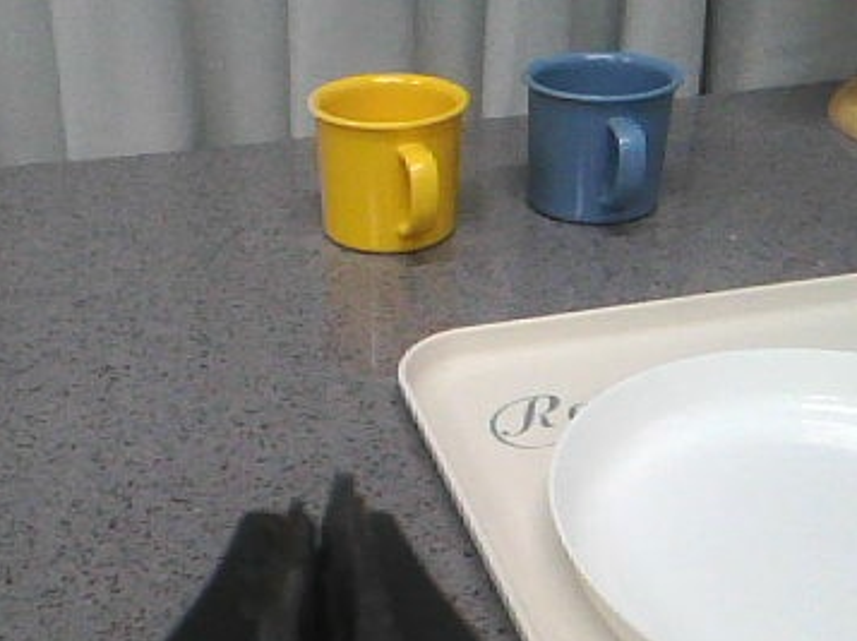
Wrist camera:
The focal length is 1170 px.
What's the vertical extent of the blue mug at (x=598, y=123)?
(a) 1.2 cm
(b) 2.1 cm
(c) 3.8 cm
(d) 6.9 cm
d
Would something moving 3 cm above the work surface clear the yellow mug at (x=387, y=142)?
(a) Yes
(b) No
b
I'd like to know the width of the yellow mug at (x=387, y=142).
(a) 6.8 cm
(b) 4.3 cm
a
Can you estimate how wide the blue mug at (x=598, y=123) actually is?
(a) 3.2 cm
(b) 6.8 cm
b
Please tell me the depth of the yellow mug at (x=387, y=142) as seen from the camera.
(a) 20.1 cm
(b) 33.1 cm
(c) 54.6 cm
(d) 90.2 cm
c
